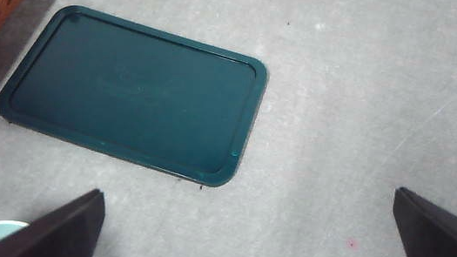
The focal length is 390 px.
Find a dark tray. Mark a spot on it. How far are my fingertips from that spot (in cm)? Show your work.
Where the fingertips would meet: pixel (252, 201), depth: about 12.3 cm
Dark tray: pixel (107, 84), depth: about 44.4 cm
Forward = object depth - fingertip depth = 44.4 - 12.3 = 32.1 cm
Right of the fingertips: about -16.0 cm
Down from the fingertips: about -5.6 cm
Total distance = sqrt(forward^2 + right^2 + down^2) = sqrt(32.1^2 + (-16.0)^2 + (-5.6)^2) = 36.3 cm
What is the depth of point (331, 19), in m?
0.514
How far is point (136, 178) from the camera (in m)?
0.402
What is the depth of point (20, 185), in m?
0.391
